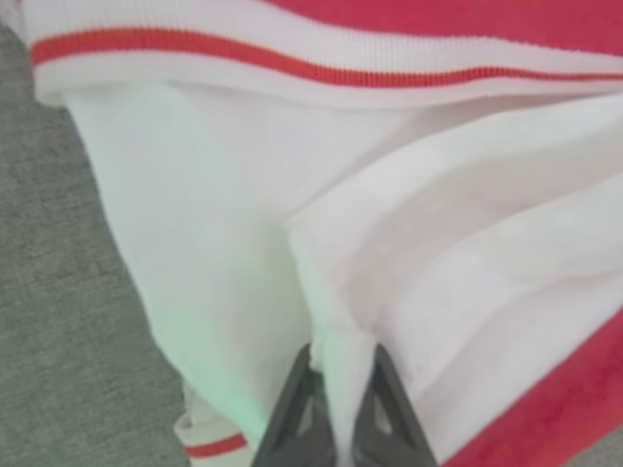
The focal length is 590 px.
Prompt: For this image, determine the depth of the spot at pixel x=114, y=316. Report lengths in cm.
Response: 15.3 cm

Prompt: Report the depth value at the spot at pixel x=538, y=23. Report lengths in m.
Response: 0.143 m

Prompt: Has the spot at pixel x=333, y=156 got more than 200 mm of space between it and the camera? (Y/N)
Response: N

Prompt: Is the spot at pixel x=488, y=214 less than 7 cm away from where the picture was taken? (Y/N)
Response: N

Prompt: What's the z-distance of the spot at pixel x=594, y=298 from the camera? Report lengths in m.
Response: 0.149 m

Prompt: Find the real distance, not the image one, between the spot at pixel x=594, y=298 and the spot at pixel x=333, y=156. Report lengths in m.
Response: 0.080 m

